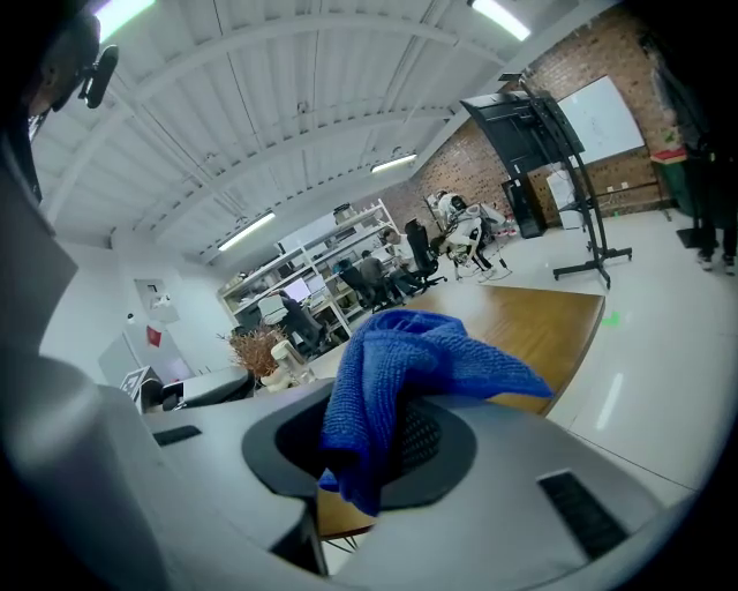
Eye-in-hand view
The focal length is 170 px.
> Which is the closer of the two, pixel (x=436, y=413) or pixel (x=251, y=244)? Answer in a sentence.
Depth-wise, of pixel (x=436, y=413) and pixel (x=251, y=244), the nearer is pixel (x=436, y=413).
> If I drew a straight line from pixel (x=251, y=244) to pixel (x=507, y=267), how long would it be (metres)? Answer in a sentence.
Measured point to point, pixel (x=251, y=244) and pixel (x=507, y=267) are 4.7 meters apart.
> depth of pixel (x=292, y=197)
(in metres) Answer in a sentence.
Along the camera's viewing axis, pixel (x=292, y=197) is 3.1 meters out.
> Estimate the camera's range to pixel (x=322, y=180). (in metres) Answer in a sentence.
From the viewpoint of this photo, pixel (x=322, y=180) is 3.1 meters away.
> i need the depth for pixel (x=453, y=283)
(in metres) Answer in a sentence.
Looking through the camera, pixel (x=453, y=283) is about 0.7 meters away.
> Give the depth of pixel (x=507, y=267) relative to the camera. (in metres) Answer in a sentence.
The range from the camera to pixel (x=507, y=267) is 2.0 meters.
